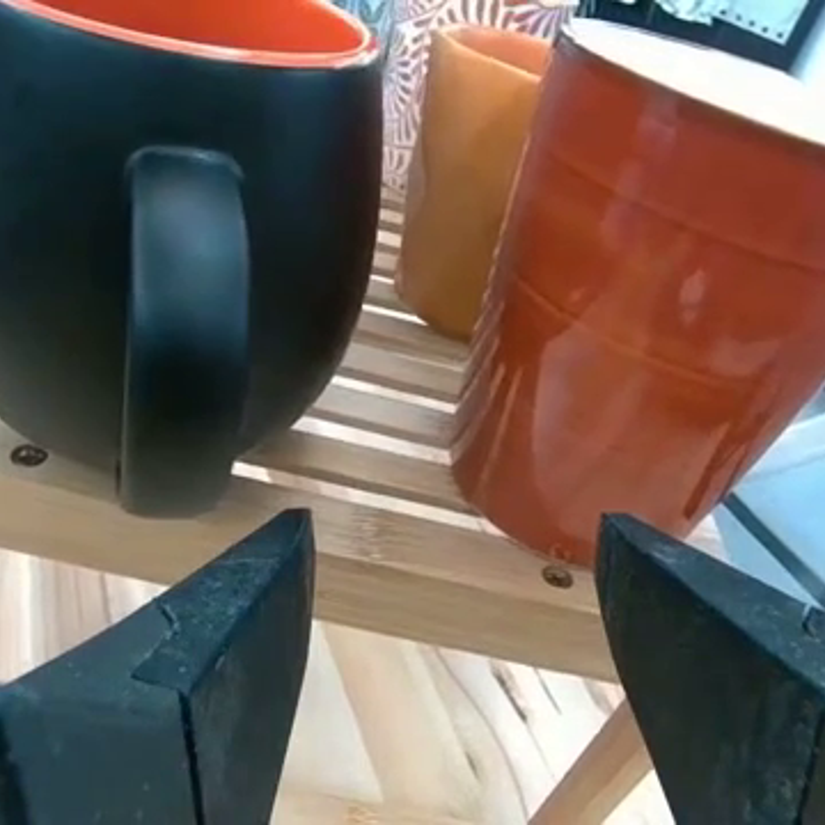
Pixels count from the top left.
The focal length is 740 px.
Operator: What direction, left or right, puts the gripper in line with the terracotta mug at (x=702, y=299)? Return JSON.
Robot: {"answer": "right"}
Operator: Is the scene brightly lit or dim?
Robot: It is brightly lit, with shiny reflections on the glossy red-brown cup.
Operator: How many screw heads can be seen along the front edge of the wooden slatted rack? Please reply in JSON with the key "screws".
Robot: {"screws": 2}
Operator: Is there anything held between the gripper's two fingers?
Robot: No, nothing
